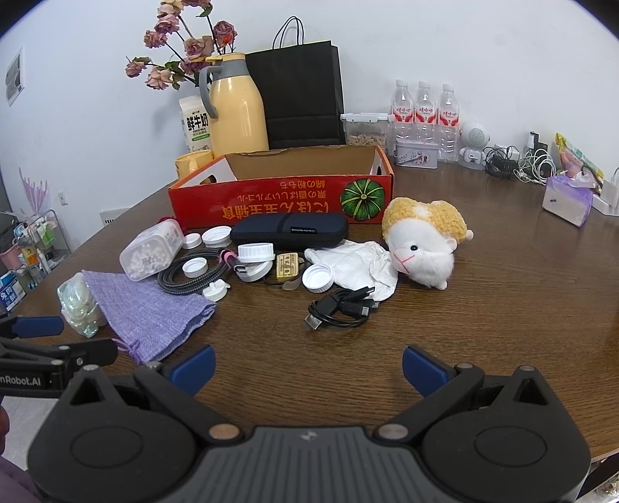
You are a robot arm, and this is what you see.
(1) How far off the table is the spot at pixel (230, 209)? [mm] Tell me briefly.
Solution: Its height is 31 mm.
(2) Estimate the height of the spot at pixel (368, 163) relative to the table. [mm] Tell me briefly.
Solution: Its height is 34 mm.
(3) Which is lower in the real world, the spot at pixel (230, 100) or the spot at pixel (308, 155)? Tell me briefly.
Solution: It's the spot at pixel (308, 155).
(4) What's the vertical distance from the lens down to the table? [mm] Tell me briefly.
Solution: The camera is at 173 mm.
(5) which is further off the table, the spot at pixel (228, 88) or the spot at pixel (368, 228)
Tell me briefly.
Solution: The spot at pixel (228, 88) is higher.
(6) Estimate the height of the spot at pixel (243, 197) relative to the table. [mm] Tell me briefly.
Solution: Its height is 48 mm.
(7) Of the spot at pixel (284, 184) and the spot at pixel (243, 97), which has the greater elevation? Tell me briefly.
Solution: The spot at pixel (243, 97) is higher.
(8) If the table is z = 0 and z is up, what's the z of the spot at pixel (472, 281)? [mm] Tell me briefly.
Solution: Its height is 0 mm.
